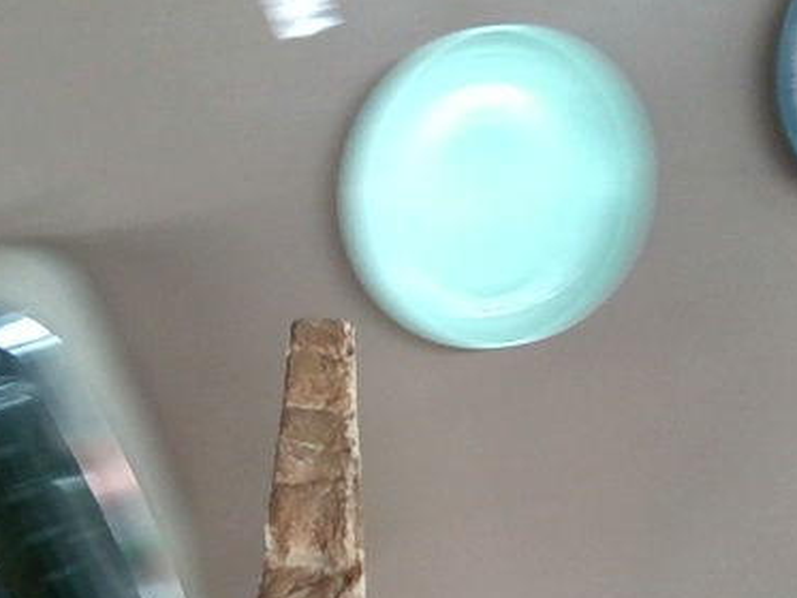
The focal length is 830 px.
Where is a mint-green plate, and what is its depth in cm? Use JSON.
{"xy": [498, 156], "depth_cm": 53.5}
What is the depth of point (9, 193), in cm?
46.9
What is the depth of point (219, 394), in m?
0.536
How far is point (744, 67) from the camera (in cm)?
57.2
